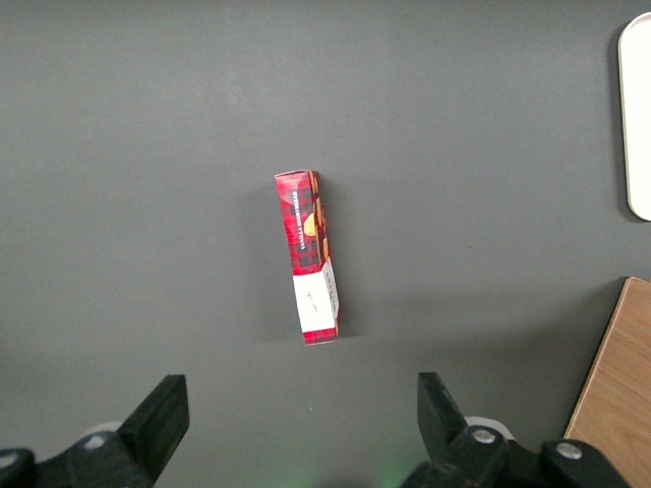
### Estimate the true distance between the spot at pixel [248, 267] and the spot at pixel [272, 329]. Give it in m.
0.101 meters

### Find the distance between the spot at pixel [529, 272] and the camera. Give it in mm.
566 millimeters

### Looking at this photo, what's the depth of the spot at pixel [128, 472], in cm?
8.7 centimeters

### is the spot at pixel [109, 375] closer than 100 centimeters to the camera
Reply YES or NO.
YES

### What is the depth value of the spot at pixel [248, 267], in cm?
58.2 centimeters

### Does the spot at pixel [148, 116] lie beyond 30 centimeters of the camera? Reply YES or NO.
YES

